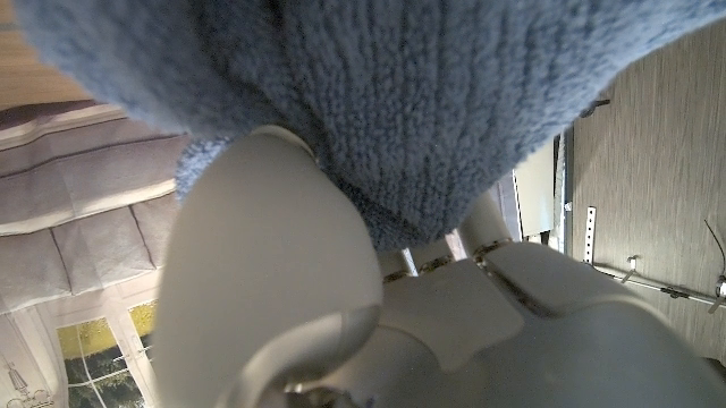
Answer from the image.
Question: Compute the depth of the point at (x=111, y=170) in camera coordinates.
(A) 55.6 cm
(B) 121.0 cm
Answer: A

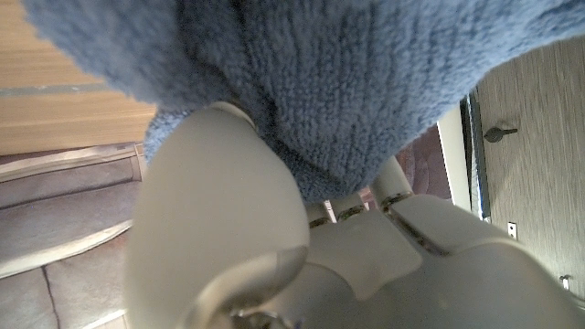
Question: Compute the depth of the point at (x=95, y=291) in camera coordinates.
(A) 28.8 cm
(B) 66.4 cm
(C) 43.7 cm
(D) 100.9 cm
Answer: C

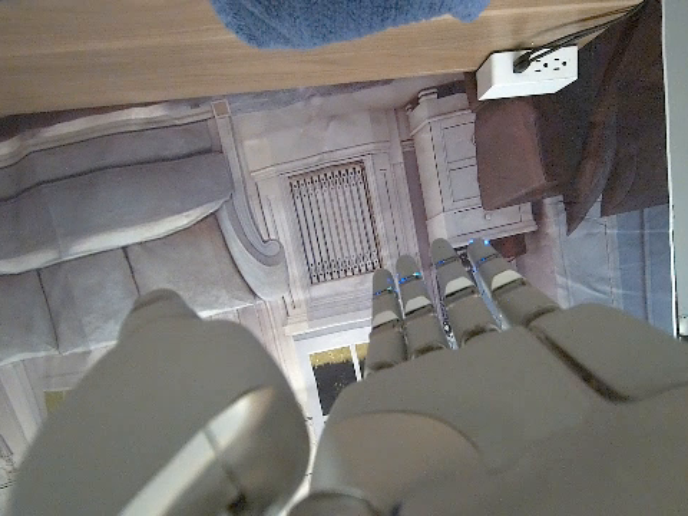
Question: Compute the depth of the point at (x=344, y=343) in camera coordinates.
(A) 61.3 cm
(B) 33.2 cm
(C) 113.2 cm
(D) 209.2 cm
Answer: A

